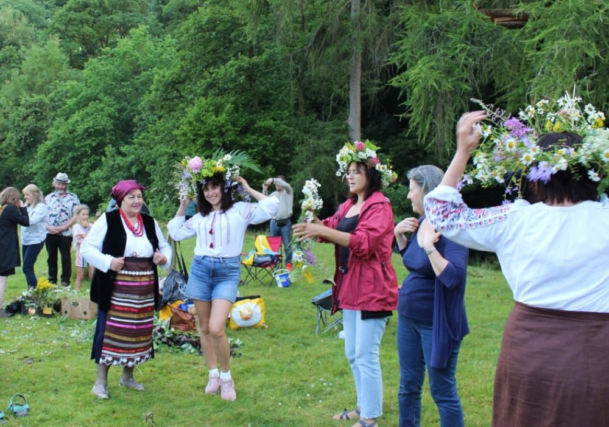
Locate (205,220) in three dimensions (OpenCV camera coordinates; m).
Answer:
(-0.82, 0.06, 5.19)

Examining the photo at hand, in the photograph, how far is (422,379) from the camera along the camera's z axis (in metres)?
3.92

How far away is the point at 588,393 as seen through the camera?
232 centimetres

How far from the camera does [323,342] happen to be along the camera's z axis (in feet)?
23.2

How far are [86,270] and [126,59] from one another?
2860 cm

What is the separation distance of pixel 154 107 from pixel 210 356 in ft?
81.9

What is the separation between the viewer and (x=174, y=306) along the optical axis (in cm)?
740

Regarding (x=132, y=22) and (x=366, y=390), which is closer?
(x=366, y=390)

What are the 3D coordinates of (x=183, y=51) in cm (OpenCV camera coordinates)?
(-490, -658, 2552)

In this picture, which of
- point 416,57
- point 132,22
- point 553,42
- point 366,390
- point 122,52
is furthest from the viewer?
point 132,22

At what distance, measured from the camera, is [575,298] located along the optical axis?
235cm

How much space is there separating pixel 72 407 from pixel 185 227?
1692 millimetres

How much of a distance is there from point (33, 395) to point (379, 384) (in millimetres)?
2970

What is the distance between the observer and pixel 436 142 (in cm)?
1557

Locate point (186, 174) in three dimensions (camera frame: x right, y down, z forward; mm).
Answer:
(-1006, -329, 5344)

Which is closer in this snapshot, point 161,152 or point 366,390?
point 366,390

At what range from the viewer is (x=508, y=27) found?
1425 cm

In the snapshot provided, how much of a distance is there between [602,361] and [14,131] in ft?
137

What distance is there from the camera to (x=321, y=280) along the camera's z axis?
11164mm

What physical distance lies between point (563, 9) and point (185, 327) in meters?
8.39

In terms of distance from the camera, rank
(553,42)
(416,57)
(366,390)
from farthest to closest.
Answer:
(416,57) > (553,42) > (366,390)

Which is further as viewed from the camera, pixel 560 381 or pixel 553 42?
pixel 553 42

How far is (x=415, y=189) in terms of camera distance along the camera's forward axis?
12.3 feet
